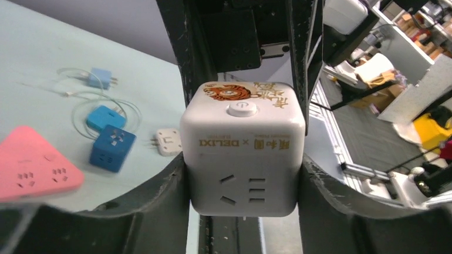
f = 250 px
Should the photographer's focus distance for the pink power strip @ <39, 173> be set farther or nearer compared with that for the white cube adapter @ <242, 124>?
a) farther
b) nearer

a)

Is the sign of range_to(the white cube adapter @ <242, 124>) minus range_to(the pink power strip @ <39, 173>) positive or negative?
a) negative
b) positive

a)

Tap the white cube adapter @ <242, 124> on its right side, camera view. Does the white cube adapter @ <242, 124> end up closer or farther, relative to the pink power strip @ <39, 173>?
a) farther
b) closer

b)

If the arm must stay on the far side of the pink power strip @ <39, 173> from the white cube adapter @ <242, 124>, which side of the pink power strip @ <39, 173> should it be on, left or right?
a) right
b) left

b)

